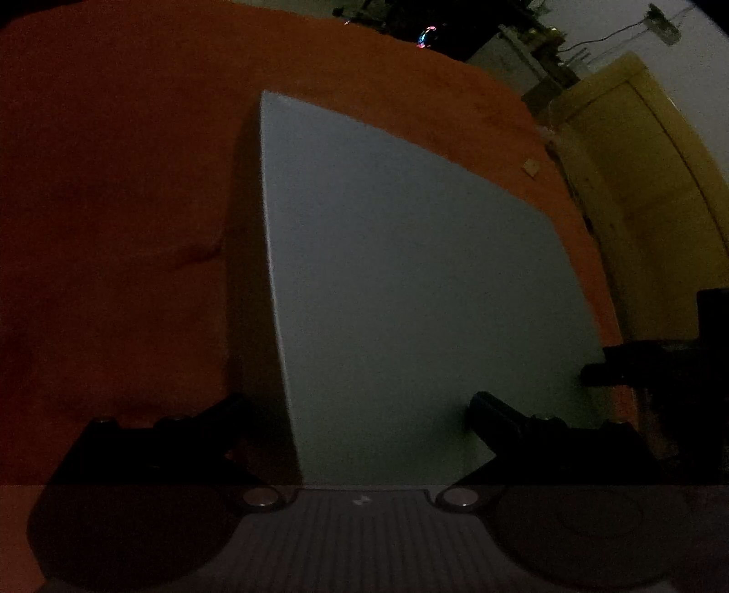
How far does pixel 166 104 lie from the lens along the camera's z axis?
311mm

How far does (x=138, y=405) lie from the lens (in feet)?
0.726

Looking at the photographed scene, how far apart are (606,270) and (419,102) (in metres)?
0.711

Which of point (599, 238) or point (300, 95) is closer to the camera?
point (300, 95)

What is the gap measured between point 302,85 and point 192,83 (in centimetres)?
17.1

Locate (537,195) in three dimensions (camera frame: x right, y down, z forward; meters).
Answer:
(0.402, -0.280, 0.676)

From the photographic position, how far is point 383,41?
0.623 metres

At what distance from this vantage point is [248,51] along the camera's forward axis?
1.342ft

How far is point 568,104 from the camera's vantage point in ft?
2.604

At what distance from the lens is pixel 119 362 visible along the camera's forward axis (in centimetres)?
22.3

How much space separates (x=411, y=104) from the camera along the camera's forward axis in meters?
0.552

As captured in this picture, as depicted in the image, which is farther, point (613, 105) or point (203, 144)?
point (613, 105)

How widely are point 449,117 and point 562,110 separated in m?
0.582

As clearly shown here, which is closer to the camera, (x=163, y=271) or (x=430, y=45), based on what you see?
(x=163, y=271)

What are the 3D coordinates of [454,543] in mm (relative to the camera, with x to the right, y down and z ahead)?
(15, 38, 46)

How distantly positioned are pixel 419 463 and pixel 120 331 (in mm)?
252

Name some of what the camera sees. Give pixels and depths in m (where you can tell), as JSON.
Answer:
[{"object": "white flat sheet", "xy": [409, 283]}, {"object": "yellow-brown panel", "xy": [638, 191], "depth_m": 0.682}, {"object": "orange cloth", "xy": [113, 205], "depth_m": 0.253}, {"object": "small tan scrap", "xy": [530, 167], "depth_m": 0.713}]

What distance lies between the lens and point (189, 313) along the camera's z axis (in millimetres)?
266
